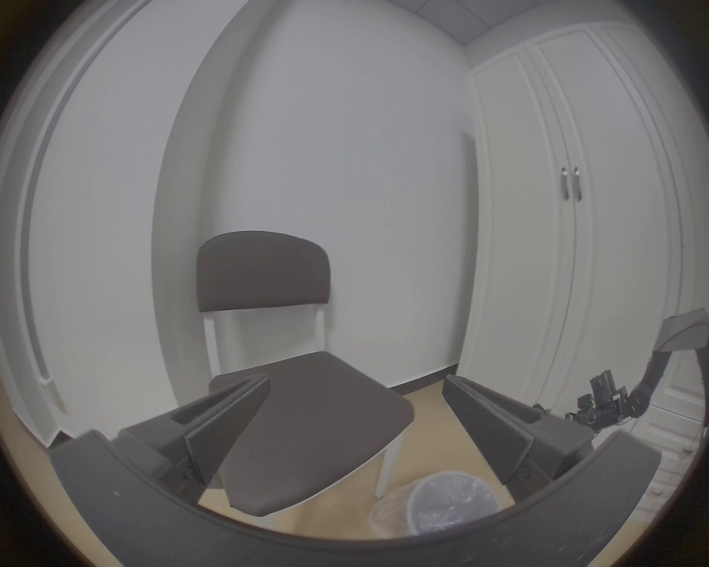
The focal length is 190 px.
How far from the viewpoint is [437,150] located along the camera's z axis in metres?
0.831

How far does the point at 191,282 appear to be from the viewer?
0.464 m

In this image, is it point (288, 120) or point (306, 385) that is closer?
point (306, 385)

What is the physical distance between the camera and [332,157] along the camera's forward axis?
642 millimetres

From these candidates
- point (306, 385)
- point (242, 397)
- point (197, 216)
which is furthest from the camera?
point (197, 216)

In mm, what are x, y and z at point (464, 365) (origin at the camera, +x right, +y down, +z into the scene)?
(518, 383, 792)

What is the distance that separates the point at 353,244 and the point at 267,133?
1.746ft

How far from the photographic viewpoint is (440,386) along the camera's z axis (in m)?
1.054

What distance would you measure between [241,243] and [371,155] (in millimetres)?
619

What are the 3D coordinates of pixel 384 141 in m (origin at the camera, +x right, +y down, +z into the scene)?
(0.128, -0.632, 0.712)

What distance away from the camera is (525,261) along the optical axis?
54.6 cm

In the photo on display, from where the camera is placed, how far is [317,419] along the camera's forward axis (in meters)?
0.320

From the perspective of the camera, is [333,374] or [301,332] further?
[301,332]

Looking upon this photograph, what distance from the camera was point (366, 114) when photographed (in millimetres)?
659

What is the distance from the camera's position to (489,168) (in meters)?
0.631

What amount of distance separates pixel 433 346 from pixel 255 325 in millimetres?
926

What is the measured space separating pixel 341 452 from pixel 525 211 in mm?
888

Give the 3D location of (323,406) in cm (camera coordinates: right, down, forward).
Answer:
(-6.8, 25.4, 35.7)

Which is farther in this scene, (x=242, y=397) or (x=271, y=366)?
(x=271, y=366)

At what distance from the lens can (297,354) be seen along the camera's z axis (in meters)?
0.703

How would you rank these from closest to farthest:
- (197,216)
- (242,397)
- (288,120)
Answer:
(242,397)
(197,216)
(288,120)

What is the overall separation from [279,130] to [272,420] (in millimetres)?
866

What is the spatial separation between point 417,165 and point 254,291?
87.9 cm
